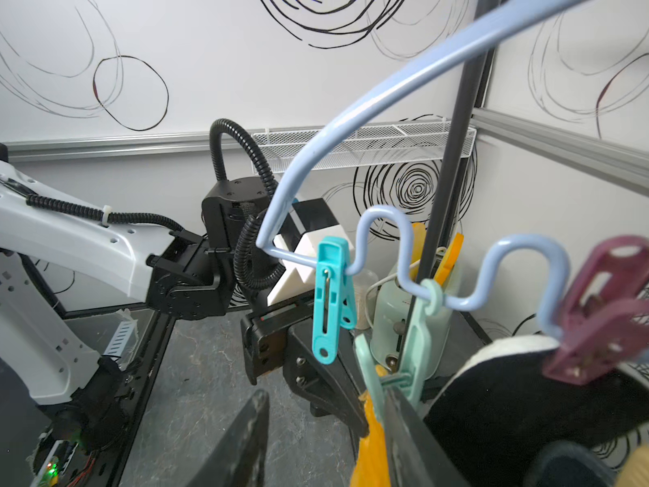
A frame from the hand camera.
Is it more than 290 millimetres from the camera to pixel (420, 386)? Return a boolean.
false
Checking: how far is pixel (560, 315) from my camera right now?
Its depth is about 85 millimetres.
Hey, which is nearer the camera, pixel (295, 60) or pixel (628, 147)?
Pixel (628, 147).
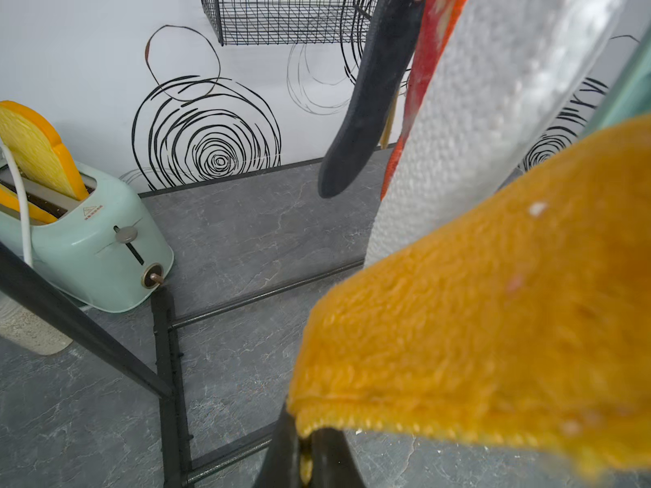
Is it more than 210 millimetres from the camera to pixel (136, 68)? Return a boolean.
true
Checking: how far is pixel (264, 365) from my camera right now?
Its depth is about 396 millimetres.
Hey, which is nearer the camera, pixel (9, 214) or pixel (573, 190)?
Pixel (573, 190).
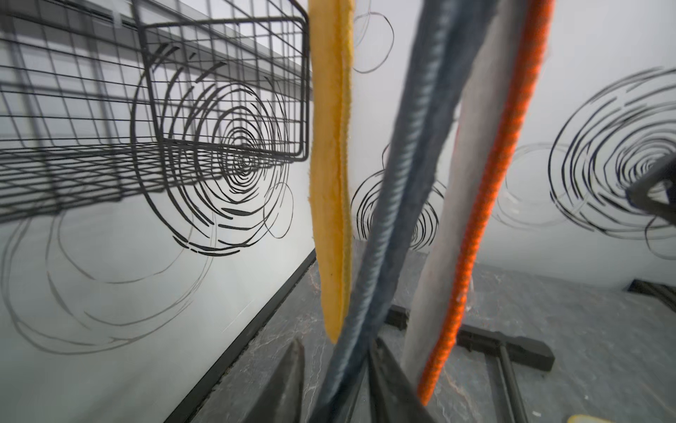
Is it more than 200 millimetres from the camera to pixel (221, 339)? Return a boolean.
true
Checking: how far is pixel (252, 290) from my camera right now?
Its depth is about 441 millimetres.
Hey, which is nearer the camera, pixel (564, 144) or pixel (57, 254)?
Pixel (57, 254).
